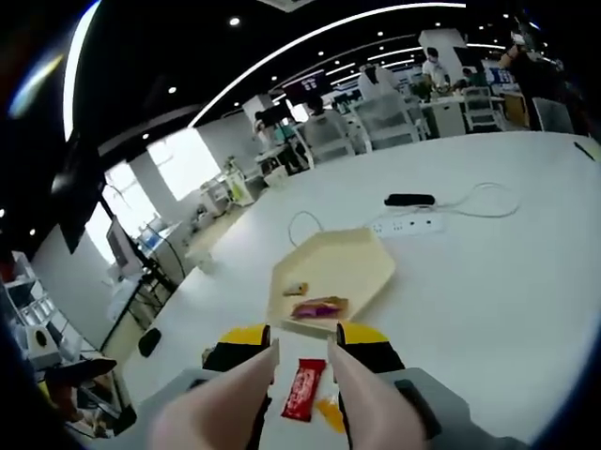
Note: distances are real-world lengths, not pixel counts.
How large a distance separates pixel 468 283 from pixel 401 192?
301 millimetres

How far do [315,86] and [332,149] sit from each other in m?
1.092

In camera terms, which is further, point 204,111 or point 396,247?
point 204,111

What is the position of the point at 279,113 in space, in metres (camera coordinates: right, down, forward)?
(-0.460, -2.254, 3.276)

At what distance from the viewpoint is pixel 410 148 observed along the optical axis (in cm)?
65.8

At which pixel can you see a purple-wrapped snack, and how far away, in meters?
(317, 307), 0.256 meters

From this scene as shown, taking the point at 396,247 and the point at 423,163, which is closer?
the point at 396,247

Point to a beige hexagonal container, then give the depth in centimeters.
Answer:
(362,255), 32.6 centimeters

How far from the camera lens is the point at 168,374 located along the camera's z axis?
10.30 inches

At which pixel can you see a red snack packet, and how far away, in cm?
[302,389], 17.4 cm

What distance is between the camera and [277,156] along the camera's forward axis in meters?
3.551

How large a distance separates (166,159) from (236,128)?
2.397 m

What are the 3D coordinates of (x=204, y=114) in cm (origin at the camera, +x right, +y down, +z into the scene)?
(-282.4, -334.9, 441.0)

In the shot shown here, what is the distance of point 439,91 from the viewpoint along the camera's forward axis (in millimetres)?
1981

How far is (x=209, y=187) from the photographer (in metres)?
4.118

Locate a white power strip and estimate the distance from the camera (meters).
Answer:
(408, 225), 0.337 meters

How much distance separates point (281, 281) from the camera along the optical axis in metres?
0.350

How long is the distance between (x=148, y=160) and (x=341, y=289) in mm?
5241

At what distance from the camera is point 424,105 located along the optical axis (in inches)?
67.13

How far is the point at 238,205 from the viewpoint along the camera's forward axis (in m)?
4.257

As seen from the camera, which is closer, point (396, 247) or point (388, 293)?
point (388, 293)
